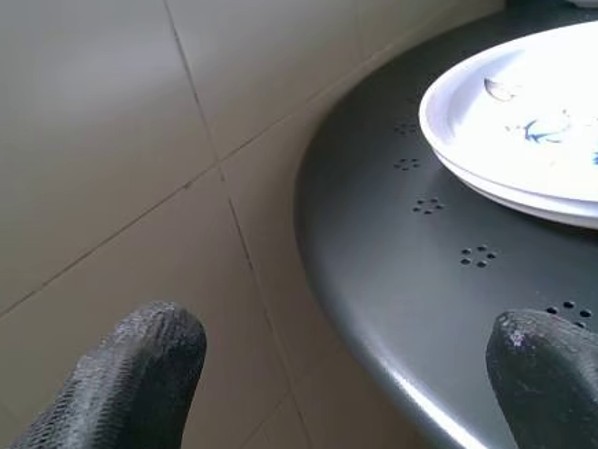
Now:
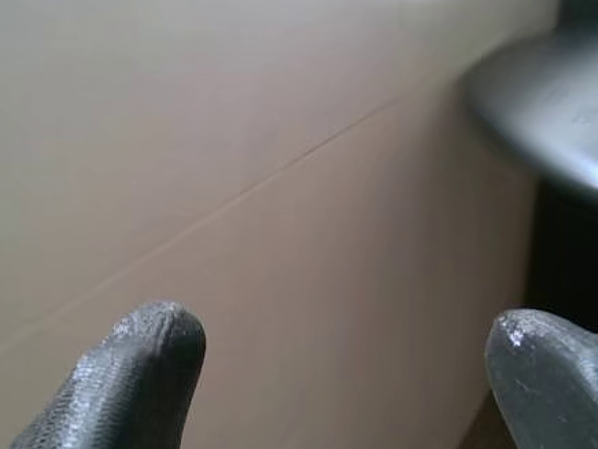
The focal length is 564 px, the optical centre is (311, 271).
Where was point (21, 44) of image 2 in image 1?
out of view
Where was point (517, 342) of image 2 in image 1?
on the gripper
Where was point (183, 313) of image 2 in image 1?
on the gripper
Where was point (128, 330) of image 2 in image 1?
on the gripper
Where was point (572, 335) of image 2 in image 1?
on the gripper
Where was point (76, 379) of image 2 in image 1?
on the gripper
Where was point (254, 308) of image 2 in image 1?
out of view
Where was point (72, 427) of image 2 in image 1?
on the gripper
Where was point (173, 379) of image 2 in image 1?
on the gripper
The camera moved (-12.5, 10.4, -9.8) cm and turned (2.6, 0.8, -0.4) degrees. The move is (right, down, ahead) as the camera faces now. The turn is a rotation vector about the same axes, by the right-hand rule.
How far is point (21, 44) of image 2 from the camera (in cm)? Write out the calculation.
Match in image 1: out of view, so can't triangulate
Depth ~ 25.2 cm
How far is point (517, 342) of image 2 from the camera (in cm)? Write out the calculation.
Match in image 1: it moves with the camera, so can't triangulate
Depth ~ 9.2 cm
